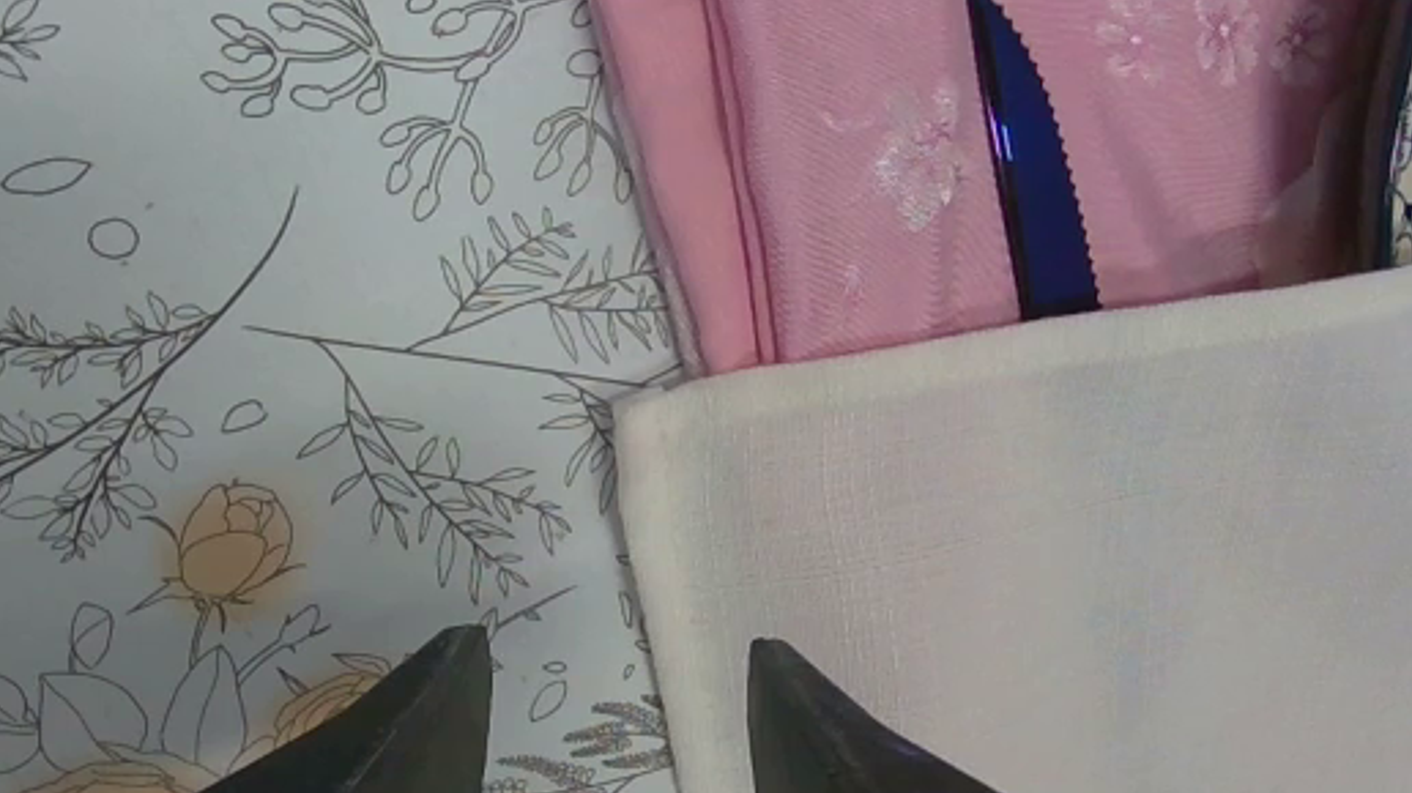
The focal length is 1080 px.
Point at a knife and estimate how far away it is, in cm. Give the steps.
Location: (1038, 200)
Opposite edges: (1006, 14), (1061, 315)
Apparent span = √((1061 − 1006)² + (315 − 14)²) = 306 px
True span ≈ 5.6 cm
Distance = focal length × true span ÷ apparent span = 1080 × 5.6 ÷ 306 = 19.8 cm
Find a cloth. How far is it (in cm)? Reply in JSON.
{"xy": [1172, 564], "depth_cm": 23.1}
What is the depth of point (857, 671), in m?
0.202
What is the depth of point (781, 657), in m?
0.132
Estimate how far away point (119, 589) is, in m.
0.161
